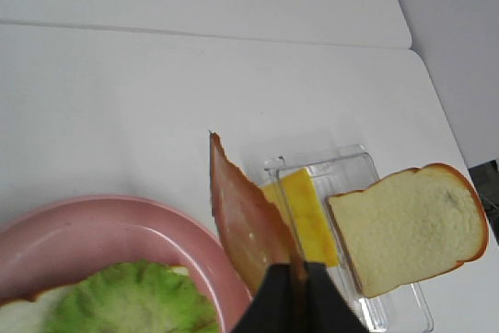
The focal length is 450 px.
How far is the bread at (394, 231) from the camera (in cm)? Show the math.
Real size: about 13.4 cm
Opposite edges: (346, 249), (479, 201)
Apparent size = sqrt((479 - 346)^2 + (249 - 201)^2) = 141 px
Distance = focal length * real size / apparent size = 450 * 13.4 / 141 = 42.8 cm
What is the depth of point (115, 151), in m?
0.35
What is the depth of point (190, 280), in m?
0.32
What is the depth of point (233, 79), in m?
0.45
